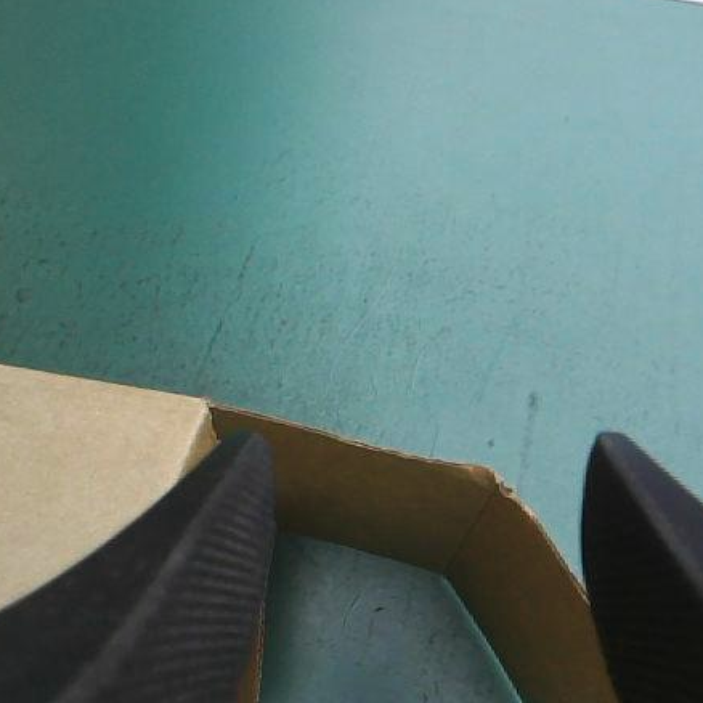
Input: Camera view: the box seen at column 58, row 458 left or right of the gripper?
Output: From what I can see, left.
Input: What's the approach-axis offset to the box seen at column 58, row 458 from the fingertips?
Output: Still 4.6 in.
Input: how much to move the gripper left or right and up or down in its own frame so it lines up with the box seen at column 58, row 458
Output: Go 4.6 in left and 2.8 in down.
